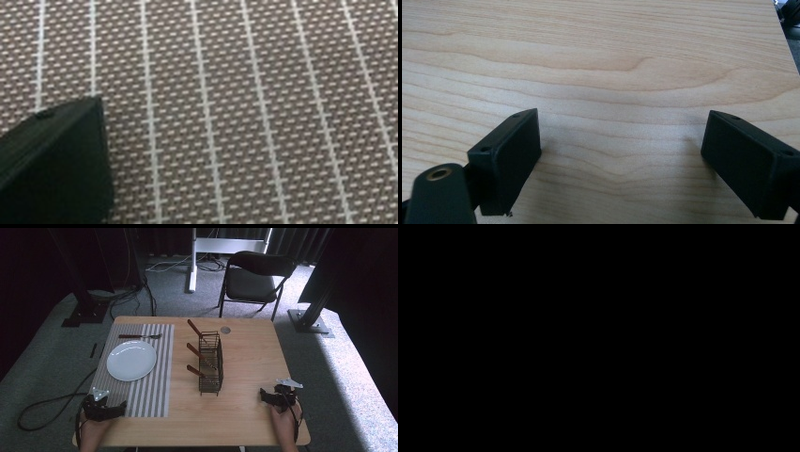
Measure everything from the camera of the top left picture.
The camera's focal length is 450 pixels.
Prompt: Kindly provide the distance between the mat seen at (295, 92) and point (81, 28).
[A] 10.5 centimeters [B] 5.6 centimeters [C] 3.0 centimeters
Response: [B] 5.6 centimeters

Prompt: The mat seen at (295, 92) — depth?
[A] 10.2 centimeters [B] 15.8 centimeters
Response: [A] 10.2 centimeters

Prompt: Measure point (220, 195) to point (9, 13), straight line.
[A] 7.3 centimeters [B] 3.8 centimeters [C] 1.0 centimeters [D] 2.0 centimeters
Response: [A] 7.3 centimeters

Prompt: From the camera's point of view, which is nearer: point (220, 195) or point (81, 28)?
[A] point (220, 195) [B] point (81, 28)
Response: [A] point (220, 195)

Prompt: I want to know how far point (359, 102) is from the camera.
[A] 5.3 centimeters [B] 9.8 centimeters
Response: [B] 9.8 centimeters

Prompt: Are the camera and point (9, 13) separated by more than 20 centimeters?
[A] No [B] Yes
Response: [A] No

